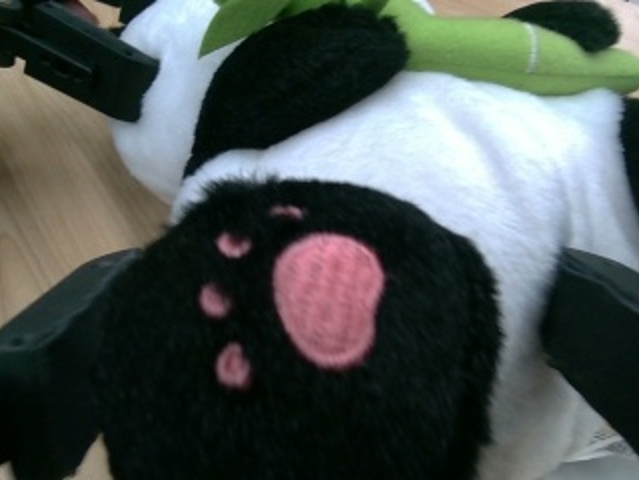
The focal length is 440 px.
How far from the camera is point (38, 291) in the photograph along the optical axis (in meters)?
0.187

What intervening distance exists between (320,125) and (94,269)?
0.176 feet

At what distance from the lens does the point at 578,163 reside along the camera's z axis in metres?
0.090

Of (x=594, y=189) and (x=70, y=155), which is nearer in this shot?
(x=594, y=189)

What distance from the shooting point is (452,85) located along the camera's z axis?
95 millimetres

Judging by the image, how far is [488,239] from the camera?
80 millimetres

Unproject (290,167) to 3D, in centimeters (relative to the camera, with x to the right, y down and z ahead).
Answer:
(-0.6, -1.4, 8.6)

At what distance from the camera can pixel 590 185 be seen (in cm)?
9.1

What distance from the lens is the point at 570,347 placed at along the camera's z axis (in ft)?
0.256

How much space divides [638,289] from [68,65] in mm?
158

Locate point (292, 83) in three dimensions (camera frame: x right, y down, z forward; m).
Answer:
(-0.006, -0.033, 0.092)

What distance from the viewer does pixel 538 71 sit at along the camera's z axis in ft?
0.322

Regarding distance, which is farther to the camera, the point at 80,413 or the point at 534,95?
the point at 534,95

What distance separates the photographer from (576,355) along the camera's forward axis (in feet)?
0.253

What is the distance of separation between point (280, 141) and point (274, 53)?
0.068 ft

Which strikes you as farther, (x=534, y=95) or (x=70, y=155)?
(x=70, y=155)

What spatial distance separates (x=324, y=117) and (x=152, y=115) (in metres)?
0.075

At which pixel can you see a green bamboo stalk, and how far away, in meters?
[502, 51], 0.097 meters
